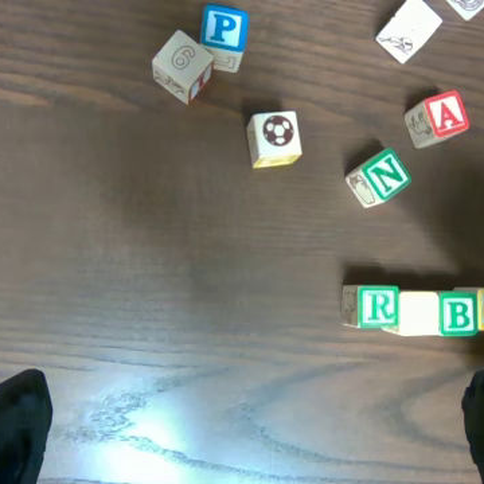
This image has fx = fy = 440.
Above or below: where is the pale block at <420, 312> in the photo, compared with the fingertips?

Above

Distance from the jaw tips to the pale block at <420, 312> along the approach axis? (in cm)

Approximately 17.9 centimeters

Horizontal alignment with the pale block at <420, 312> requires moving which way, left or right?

Right

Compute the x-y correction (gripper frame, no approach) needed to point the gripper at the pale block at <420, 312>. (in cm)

11.6 centimeters to the right, then 10.3 centimeters down

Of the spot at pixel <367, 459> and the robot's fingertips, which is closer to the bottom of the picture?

The spot at pixel <367, 459>

